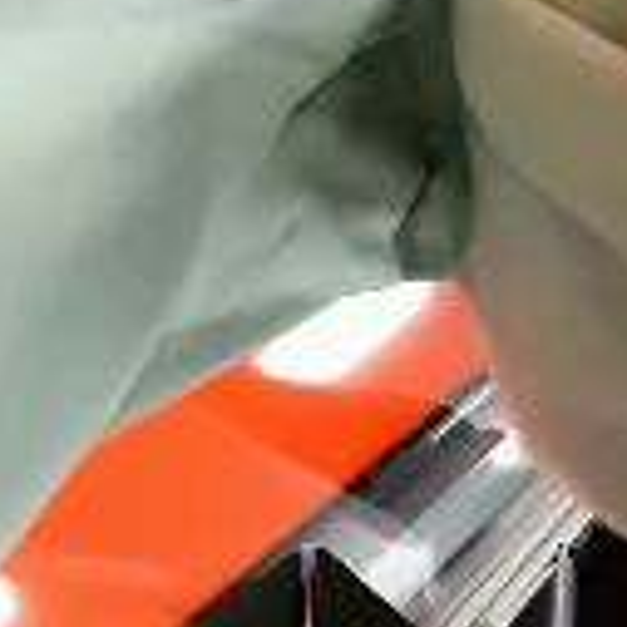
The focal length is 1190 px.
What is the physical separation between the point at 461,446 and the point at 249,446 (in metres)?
0.18

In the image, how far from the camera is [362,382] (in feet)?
1.73

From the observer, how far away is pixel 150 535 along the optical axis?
1.418 feet

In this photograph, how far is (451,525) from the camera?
2.039 feet

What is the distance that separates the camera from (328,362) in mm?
497

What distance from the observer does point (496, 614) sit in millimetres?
652

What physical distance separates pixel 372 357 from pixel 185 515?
12.4cm

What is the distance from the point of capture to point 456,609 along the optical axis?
64.7 centimetres

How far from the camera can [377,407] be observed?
1.782ft

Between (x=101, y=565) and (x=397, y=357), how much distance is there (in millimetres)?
186

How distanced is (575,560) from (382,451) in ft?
0.74

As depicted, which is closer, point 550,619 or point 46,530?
point 46,530

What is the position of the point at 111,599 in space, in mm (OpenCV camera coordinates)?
(-73, 104, 423)

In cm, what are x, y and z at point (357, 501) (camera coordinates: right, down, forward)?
(2.1, 8.8, 55.3)

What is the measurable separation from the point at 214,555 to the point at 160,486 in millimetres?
55

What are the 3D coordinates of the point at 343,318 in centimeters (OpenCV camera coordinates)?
(1.2, 0.2, 49.7)

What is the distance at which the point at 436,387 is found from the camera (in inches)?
23.06

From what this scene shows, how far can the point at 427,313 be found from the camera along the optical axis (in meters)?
0.55

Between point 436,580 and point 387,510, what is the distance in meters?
0.08

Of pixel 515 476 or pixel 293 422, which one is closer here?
pixel 293 422

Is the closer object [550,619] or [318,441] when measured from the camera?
[318,441]
